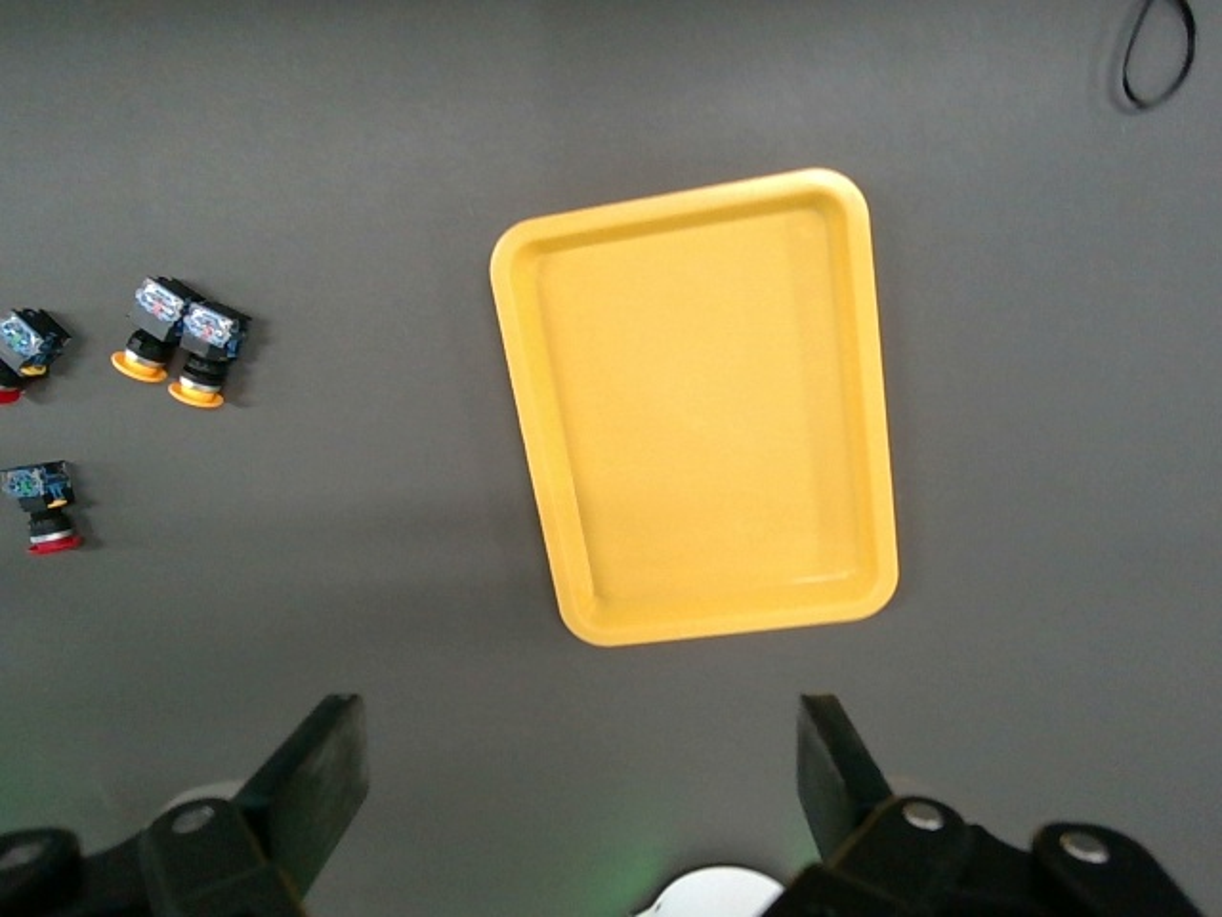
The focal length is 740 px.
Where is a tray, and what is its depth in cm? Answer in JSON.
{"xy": [690, 333], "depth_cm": 55.4}
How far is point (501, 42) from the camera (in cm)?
51.6
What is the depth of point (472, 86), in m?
0.526
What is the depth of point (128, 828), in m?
0.739
